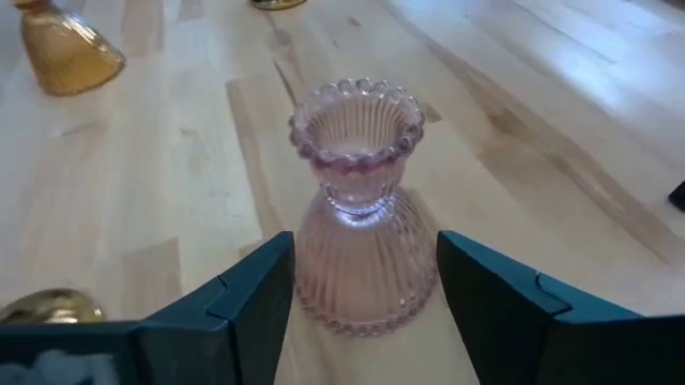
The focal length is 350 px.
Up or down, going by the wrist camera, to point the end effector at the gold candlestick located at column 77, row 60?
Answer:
up
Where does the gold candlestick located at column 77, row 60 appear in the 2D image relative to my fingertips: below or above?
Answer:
above
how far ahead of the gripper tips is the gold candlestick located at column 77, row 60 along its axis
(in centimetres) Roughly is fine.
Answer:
20cm
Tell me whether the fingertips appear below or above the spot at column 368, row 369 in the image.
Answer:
above
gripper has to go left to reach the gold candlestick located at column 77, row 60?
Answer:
yes
